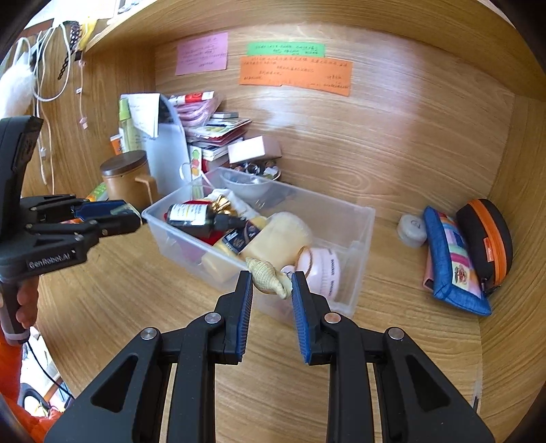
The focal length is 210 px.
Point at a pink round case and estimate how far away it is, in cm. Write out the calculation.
Position in the image: (319, 267)
Edge pixels: (297, 261), (340, 278)
Apparent size = sqrt((340 - 297)**2 + (278 - 261)**2) = 46 px
Actual size ~ 4.5 cm
Depth = focal length * actual size / apparent size = 210 * 4.5 / 46 = 20.5 cm
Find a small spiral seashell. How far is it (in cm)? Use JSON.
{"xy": [268, 277], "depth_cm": 11.9}
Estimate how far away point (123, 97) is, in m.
0.294
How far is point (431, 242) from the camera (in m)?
0.256
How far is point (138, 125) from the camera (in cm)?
30.2
